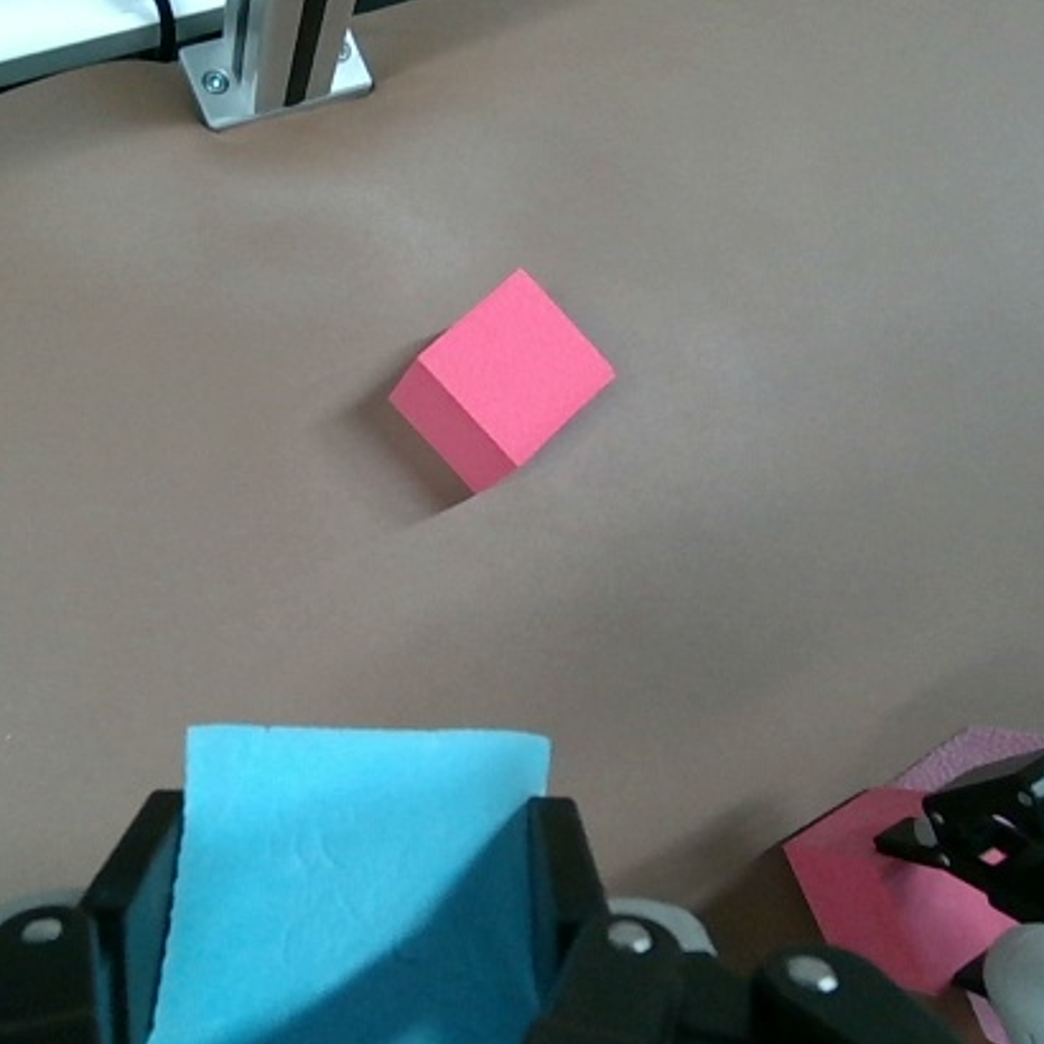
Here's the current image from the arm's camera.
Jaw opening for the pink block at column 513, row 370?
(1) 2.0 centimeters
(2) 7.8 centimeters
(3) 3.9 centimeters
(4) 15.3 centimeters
(2)
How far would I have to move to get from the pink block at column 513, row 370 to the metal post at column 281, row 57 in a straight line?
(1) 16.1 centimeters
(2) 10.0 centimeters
(1)
